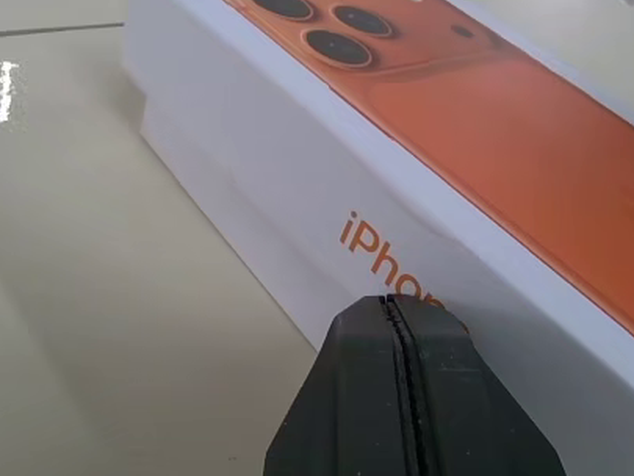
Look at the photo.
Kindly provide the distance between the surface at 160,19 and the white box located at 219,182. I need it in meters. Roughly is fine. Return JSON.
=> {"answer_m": 0.04}
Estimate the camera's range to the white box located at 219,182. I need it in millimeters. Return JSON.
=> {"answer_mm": 136}
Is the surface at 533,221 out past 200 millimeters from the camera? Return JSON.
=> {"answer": false}
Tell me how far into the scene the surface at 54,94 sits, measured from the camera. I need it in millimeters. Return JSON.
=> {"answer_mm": 162}
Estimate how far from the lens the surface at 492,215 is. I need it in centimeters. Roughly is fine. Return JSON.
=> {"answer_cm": 10}
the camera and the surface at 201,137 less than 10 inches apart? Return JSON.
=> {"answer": true}
